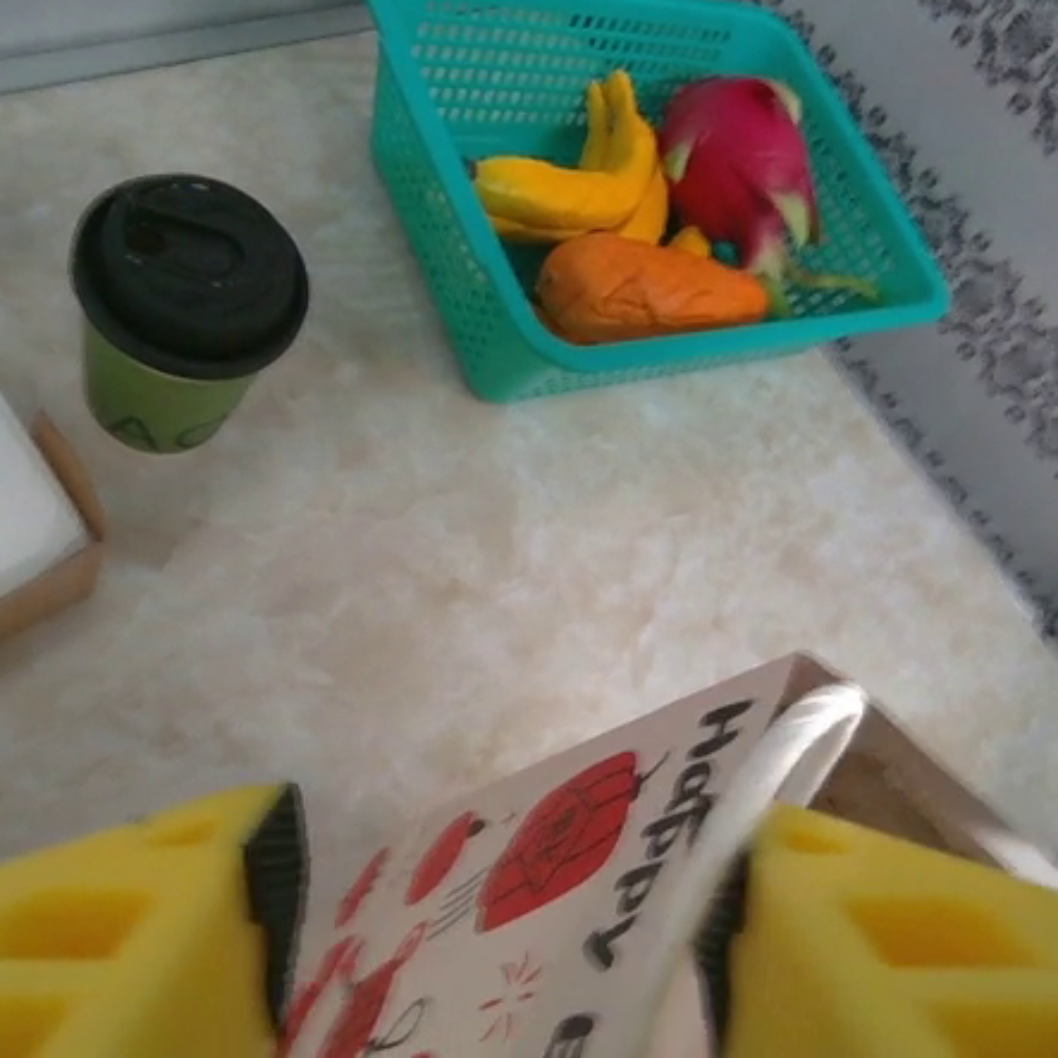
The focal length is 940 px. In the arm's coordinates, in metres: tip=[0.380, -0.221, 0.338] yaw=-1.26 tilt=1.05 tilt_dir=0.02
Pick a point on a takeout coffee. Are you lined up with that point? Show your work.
Takeout coffee: at (187, 306)
Going straight down, the gripper lands at: (104, 979)
Error right in the picture ≈ -0.029 m, ignoring height (the point only appears right of the landing spot because of the viewpoint)
Error up in the picture ≈ 0.211 m
Picture right, in the arm's axes = (cos(yaw), sin(yaw)) = (cos(-1.26), sin(-1.26)) = (0.306, -0.952)
Picture up, in the arm's axes = (-sin(yaw), cos(yaw)) = (0.952, 0.306)
Move = error right × picture right + error up × picture up = -0.029 × (0.306, -0.952) + 0.211 × (0.952, 0.306) = (0.192, 0.092) m
Target = tip + move = (0.380, -0.221) + (0.192, 0.092) = (0.572, -0.129) m
Distance to move = √(0.192² + 0.092²) = 0.213 m
Lined up (within 0.02 m)? 0.213 ≥ 0.02, so no
